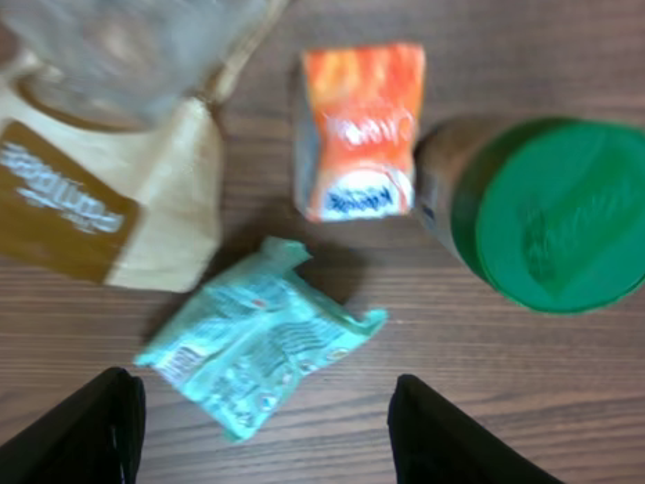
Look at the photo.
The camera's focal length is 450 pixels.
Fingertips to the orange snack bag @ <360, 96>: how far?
5.4 inches
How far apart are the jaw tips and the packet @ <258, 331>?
5.4 inches
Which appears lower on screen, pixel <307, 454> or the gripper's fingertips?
pixel <307, 454>
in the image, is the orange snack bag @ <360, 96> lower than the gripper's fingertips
no
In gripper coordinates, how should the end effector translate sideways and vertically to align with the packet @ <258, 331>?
left by 0.1 inches; down by 2.9 inches
